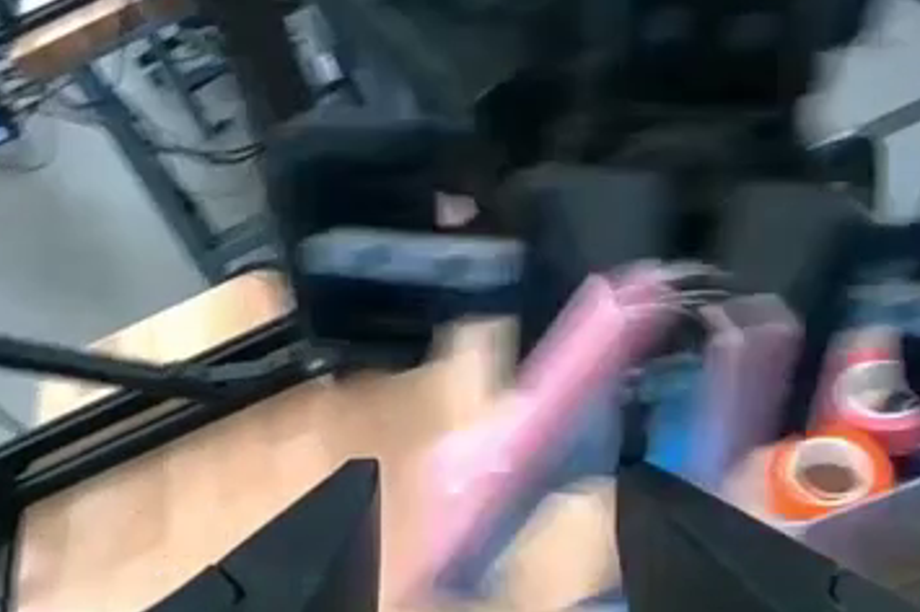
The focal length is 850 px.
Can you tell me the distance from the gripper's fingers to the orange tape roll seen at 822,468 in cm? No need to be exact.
44 cm

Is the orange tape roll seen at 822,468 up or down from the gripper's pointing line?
down

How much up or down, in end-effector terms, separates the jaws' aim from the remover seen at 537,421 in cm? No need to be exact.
up: 1 cm

